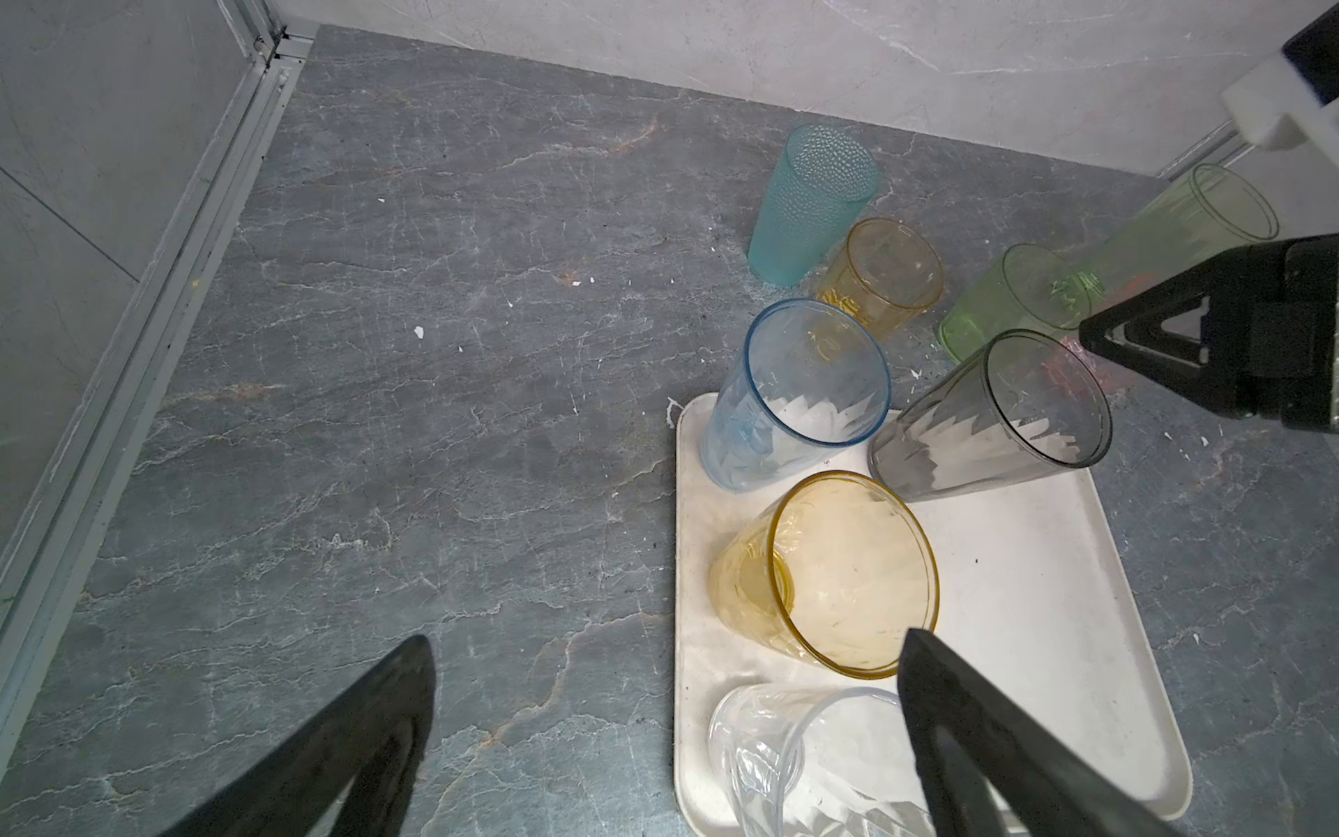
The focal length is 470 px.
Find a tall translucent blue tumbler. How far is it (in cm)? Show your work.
Pixel: (825, 176)
Edges: (770, 182), (843, 235)
Size in the image = √((843 − 770)² + (235 − 182)²) = 90 px
True size ≈ 7.2 cm
Distance from the camera = focal length × true size ÷ size in the image = 470 × 7.2 ÷ 90 = 37.6 cm
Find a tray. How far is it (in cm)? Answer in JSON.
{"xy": [1039, 617], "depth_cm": 37.0}
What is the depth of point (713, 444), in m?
0.321
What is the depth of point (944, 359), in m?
0.462
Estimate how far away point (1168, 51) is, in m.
0.550
